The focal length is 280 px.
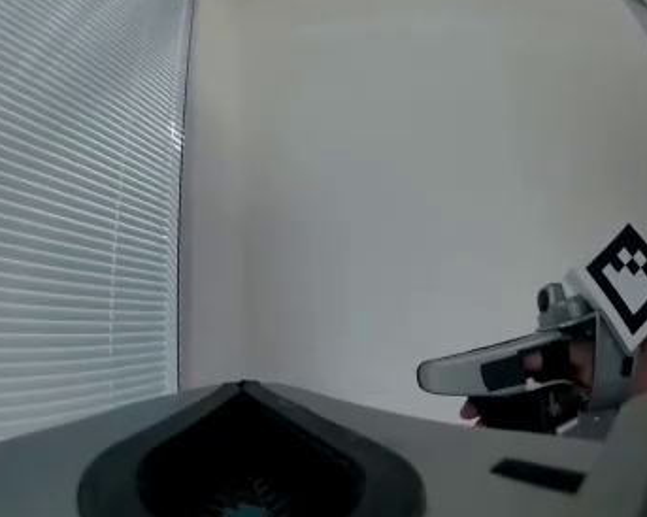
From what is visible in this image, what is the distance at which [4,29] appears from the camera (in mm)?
200

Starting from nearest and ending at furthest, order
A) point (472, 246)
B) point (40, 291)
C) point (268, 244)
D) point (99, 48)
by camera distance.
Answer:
point (40, 291) → point (99, 48) → point (472, 246) → point (268, 244)

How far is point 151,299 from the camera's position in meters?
0.532

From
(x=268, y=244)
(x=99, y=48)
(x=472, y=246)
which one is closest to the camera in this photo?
(x=99, y=48)

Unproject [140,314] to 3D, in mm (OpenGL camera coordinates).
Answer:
(-370, -122, -499)

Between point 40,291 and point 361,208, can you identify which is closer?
point 40,291

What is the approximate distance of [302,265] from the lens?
812 millimetres

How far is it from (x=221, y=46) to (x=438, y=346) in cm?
124.0

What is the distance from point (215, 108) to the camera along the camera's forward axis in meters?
0.813

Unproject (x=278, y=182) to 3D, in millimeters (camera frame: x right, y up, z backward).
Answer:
(-136, 242, -876)

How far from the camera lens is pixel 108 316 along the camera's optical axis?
1.392 feet

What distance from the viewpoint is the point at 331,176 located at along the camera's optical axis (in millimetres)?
839

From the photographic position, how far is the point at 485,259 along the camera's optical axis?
714 millimetres

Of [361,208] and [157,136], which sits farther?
[361,208]

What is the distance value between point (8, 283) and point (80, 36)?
1.775 ft

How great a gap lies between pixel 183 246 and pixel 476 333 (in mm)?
734

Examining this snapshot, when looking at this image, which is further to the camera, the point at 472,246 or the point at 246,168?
the point at 246,168

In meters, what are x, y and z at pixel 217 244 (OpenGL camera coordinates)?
(-0.287, 0.039, -0.745)

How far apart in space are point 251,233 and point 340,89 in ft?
1.843

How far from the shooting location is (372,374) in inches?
28.46

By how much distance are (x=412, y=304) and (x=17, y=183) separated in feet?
2.818

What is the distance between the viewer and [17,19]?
21.8 centimetres

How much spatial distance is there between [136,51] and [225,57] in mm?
487
